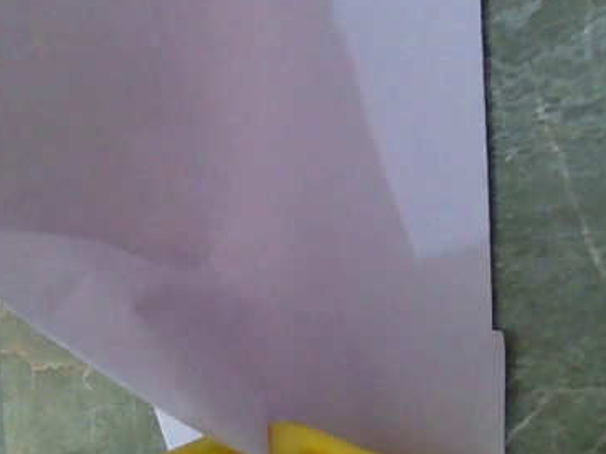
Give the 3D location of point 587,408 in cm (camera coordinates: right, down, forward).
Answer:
(3.1, 2.0, 7.3)

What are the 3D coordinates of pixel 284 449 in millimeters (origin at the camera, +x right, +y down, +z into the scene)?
(-2, 28, 81)

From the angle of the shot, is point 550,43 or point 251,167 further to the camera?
point 251,167

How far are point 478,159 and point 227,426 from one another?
0.048 meters

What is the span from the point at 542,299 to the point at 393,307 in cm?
2.1

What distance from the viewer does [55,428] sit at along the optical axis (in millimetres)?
186

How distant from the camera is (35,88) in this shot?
8.5 cm

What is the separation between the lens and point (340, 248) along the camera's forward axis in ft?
0.323

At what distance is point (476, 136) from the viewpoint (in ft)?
0.281

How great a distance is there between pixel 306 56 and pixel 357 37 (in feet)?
0.034

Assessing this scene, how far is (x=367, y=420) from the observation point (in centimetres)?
9.2

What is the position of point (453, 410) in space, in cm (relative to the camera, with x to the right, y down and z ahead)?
(1.9, 2.3, 8.4)

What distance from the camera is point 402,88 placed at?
0.094 metres

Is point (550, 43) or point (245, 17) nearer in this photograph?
point (550, 43)

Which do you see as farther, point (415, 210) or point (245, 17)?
point (245, 17)

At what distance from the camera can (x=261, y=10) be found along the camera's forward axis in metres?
0.113

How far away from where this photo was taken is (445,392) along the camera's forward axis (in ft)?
0.279

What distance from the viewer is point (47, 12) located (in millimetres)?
87
